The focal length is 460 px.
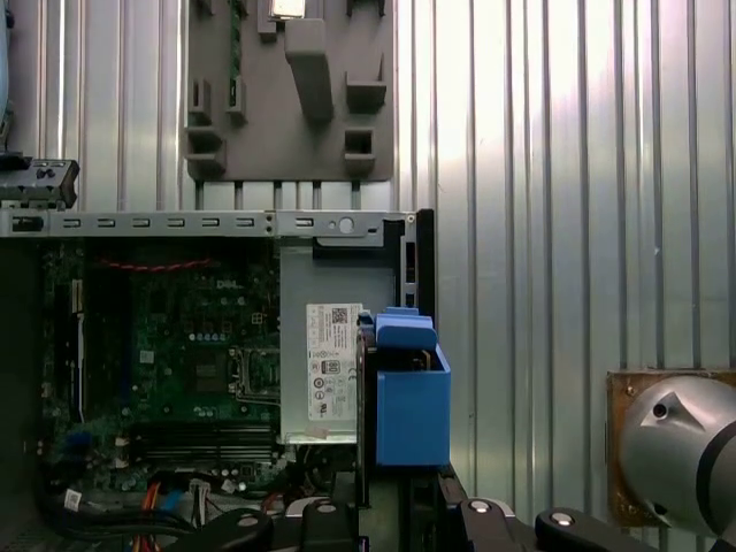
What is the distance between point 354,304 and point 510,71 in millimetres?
326

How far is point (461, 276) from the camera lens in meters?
0.464

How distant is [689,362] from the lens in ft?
1.538

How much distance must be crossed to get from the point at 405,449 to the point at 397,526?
0.95 inches

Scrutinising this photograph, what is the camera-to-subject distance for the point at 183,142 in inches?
16.53

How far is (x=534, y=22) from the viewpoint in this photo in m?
0.473

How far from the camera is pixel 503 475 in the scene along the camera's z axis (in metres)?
0.463

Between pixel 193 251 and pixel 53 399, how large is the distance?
0.862 feet

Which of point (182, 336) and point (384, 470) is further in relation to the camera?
point (182, 336)

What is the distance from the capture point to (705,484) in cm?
36.9

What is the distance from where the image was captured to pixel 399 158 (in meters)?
0.466

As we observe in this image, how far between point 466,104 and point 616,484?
41.8cm

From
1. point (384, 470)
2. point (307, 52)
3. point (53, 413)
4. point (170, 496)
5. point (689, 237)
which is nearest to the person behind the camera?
point (384, 470)

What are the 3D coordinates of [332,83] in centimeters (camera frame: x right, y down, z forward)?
(-3.6, -20.0, 45.8)

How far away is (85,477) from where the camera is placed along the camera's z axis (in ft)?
1.405

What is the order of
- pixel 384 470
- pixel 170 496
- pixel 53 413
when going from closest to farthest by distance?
pixel 384 470, pixel 170 496, pixel 53 413

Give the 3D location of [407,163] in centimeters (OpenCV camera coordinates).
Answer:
(4.0, -12.0, 46.5)

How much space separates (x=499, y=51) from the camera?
1.545 ft

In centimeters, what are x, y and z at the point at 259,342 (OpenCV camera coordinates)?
(-10.5, 5.9, 44.0)

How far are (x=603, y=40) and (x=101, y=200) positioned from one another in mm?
545

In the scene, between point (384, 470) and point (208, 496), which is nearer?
point (384, 470)

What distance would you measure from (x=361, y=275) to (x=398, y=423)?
7.39 inches

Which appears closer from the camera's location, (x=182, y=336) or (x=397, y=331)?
(x=397, y=331)
